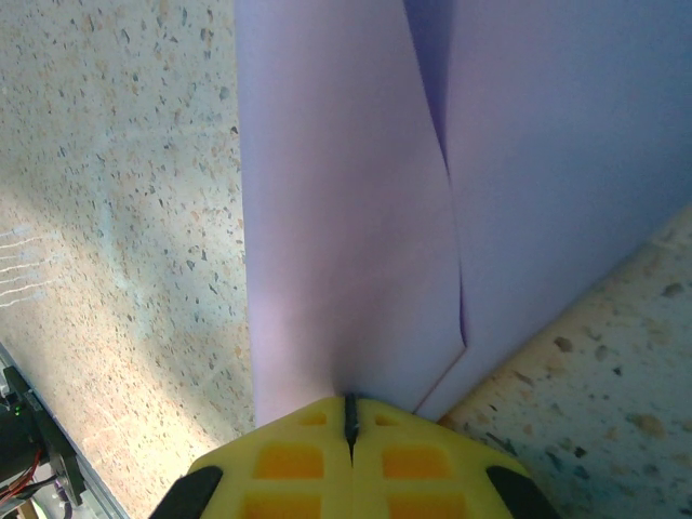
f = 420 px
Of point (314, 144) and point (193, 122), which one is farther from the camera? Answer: Point (193, 122) is the more distant one.
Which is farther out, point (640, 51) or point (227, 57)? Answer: Point (227, 57) lies farther out.
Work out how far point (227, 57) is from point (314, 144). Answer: That's roughly 3.1 centimeters.
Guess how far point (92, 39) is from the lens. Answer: Around 12.9 centimeters.
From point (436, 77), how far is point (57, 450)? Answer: ~48.2 centimeters
